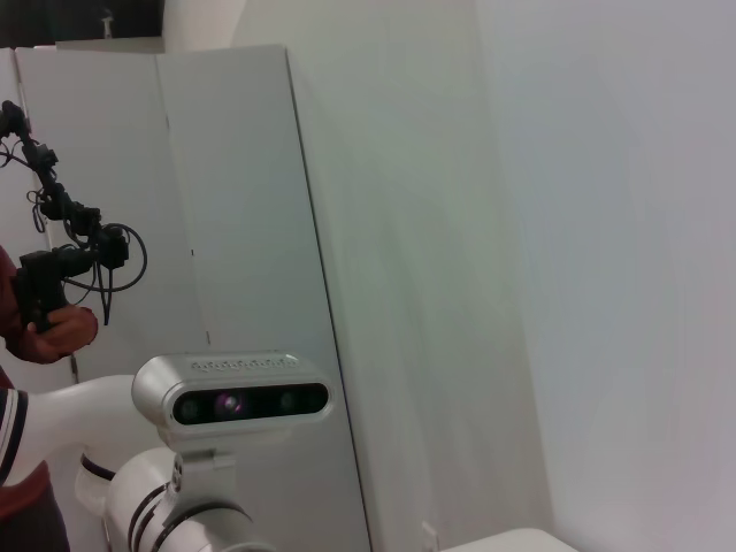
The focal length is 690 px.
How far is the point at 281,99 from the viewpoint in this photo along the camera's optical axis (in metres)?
2.131

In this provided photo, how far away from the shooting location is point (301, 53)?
199.9 cm

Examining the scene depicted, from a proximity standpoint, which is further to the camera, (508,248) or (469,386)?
(469,386)

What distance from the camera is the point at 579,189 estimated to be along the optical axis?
680mm

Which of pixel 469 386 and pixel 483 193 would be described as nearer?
pixel 483 193

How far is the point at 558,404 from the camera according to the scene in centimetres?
78.2

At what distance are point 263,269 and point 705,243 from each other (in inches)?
67.13

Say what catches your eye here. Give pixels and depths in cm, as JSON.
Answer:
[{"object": "grey cabinet", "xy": [171, 207], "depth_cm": 208.8}]

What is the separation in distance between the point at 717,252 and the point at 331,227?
1.526m

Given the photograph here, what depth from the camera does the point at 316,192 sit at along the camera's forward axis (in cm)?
208.8

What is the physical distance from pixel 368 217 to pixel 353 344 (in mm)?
452

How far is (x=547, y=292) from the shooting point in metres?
0.762

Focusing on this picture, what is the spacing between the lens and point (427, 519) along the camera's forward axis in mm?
1649

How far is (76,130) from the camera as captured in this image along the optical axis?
2.018 meters

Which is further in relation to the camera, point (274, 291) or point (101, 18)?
point (101, 18)

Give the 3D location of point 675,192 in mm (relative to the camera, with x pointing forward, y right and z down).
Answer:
(564, 240, -69)

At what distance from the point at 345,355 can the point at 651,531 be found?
58.30 inches

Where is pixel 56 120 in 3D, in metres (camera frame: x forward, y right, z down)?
(2.001, -0.908, -0.450)
